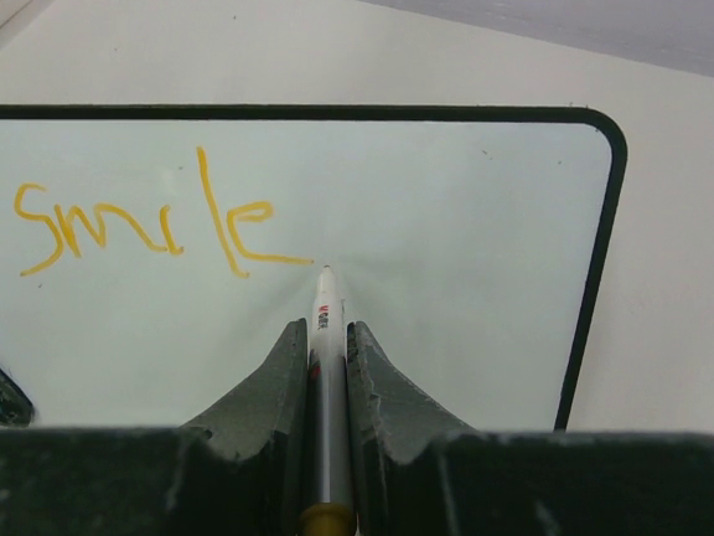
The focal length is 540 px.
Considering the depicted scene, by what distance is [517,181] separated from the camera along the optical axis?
217 mm

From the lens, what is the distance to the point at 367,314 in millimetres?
236

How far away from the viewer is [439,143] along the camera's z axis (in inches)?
8.35

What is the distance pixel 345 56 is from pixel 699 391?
0.400m

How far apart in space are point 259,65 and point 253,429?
483mm

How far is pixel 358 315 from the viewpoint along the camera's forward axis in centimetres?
23.6

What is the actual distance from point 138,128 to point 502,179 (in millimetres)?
147

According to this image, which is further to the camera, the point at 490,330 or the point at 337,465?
the point at 490,330

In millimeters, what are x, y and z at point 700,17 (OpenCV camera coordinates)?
(311, -226, 495)

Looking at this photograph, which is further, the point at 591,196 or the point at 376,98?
the point at 376,98

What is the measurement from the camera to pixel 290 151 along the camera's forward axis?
21.3cm

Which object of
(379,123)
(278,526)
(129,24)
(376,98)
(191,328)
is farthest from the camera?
(129,24)

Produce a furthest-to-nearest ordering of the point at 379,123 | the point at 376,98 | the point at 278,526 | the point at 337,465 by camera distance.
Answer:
the point at 376,98
the point at 379,123
the point at 337,465
the point at 278,526

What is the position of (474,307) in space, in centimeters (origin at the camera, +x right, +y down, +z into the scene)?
(5.1, 1.7, 23.6)

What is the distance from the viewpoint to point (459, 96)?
19.36 inches

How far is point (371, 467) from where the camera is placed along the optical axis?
69 mm

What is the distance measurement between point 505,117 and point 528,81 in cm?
33.4

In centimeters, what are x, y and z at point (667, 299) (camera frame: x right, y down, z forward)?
(22.3, 2.3, 39.2)

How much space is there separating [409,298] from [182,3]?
471 millimetres

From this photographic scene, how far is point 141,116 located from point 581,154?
0.174m

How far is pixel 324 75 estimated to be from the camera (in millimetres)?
498

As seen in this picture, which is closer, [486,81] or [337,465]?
[337,465]

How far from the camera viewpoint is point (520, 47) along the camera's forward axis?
529 mm
